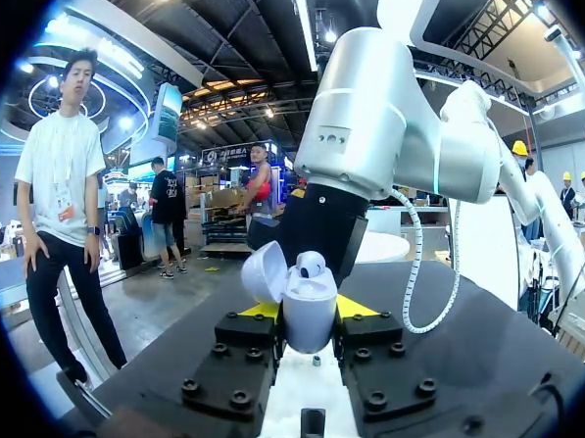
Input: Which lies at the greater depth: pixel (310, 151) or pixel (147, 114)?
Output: pixel (147, 114)
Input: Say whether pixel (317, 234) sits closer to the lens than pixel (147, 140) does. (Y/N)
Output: Y
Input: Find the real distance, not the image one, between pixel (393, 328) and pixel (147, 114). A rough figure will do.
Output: roughly 4.5 m
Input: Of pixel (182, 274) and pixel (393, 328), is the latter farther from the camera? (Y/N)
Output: N
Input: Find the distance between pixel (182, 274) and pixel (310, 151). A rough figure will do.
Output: roughly 2.7 m
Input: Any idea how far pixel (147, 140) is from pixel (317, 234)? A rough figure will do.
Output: roughly 4.5 m
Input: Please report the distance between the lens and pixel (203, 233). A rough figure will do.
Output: roughly 3.3 m
